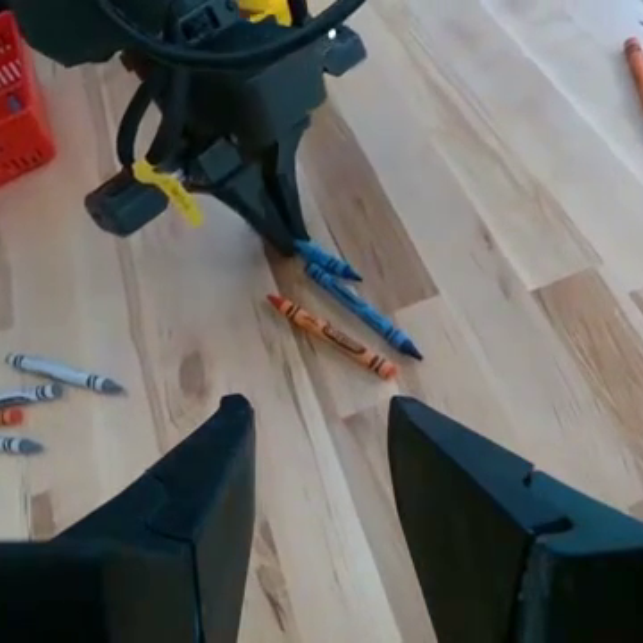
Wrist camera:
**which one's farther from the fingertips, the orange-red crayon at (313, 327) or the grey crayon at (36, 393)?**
The grey crayon

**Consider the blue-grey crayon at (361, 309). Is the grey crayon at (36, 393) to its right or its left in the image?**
Left

